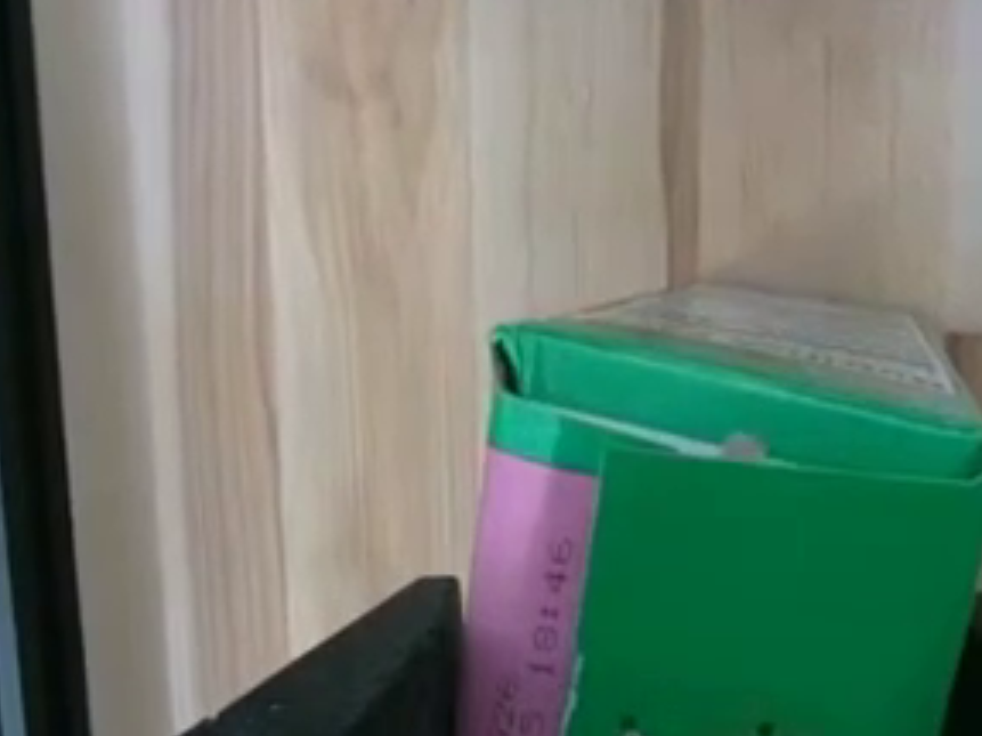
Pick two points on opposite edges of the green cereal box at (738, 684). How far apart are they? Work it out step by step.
Actual size ≈ 3.8 cm
Edges: (467, 647), (942, 713)
Size in pixels = √((942 - 467)² + (713 - 647)²) = 480 px
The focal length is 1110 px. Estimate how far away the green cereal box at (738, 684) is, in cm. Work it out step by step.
Distance from the camera = focal length · actual size / size in pixels = 1110 · 3.8 / 480 = 8.8 cm
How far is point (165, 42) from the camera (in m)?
0.223
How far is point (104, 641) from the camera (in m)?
0.250
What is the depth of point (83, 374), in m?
0.241
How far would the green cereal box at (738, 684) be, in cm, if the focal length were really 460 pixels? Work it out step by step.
Distance from the camera = focal length · actual size / size in pixels = 460 · 3.8 / 480 = 3.6 cm
